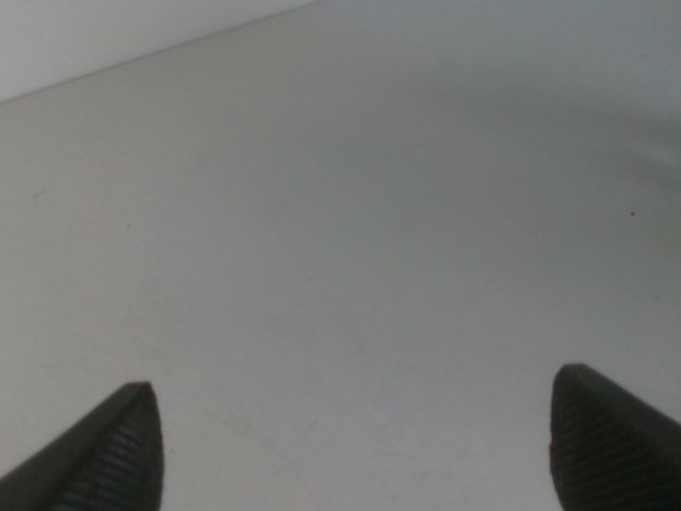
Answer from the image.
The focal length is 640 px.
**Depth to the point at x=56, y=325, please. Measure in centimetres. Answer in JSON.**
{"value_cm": 39.0}

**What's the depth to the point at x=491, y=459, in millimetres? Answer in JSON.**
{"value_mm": 326}

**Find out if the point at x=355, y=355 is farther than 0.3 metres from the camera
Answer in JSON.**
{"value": true}

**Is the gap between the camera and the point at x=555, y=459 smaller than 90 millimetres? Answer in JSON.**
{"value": false}

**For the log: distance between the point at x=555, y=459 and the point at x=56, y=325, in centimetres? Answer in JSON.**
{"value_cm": 34.4}

